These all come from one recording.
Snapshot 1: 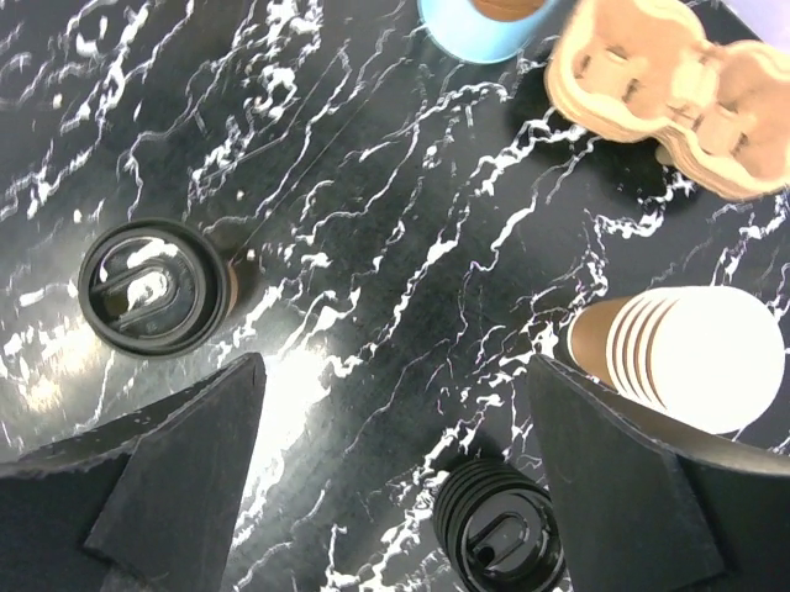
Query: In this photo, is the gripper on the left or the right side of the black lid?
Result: Right.
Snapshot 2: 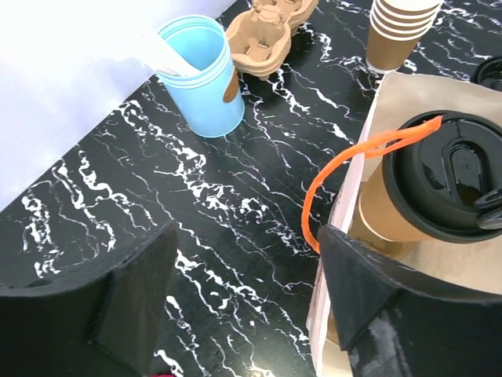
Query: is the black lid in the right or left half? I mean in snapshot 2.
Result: Right.
